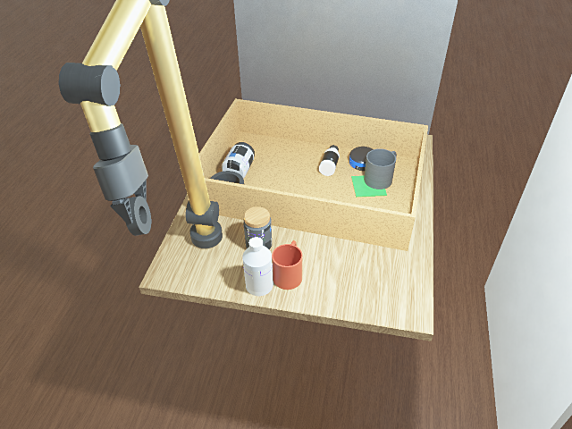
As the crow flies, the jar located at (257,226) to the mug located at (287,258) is eleven centimetres.
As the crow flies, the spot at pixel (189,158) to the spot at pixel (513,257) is one hundred twenty-four centimetres.
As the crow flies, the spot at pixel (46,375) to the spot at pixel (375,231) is one hundred thirty-six centimetres.
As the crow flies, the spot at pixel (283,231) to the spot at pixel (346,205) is twenty centimetres.
